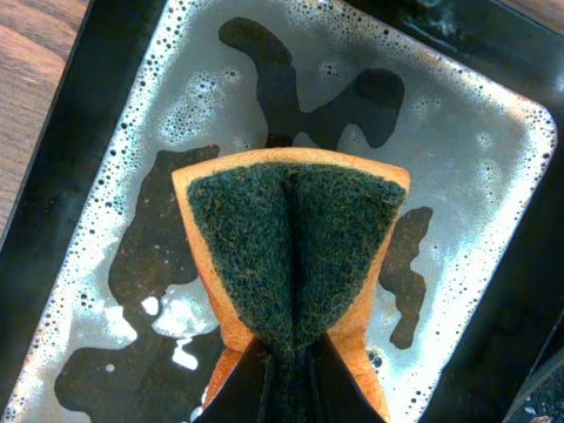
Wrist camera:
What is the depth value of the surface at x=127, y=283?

6.4 in

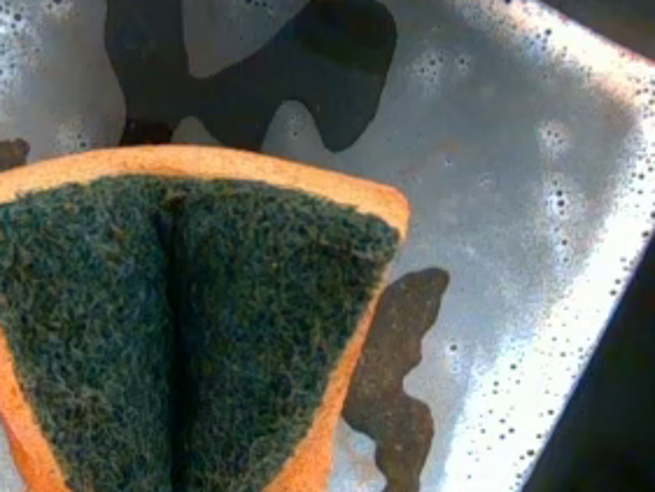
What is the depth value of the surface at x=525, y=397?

7.2 in

